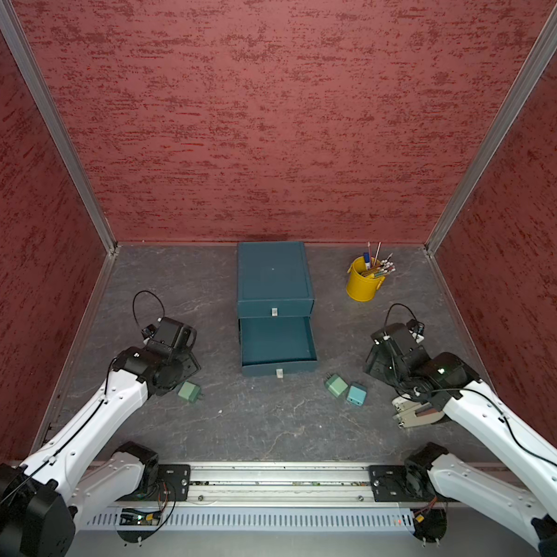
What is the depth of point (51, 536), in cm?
39.5
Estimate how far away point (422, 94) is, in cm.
86.2
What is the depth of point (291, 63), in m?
0.800
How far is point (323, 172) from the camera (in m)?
1.038
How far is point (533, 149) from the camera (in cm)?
82.3
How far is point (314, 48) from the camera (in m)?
0.775
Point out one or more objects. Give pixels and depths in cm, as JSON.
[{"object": "cyan blue plug", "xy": [357, 395], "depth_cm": 86.7}, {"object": "upper teal drawer", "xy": [255, 307], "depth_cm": 82.8}, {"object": "dark teal drawer cabinet", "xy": [278, 311], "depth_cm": 83.1}, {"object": "dark green plug", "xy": [189, 391], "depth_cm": 86.8}, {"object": "yellow pen cup", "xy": [361, 288], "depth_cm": 103.9}, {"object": "pens in cup", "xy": [379, 267], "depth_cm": 95.1}]
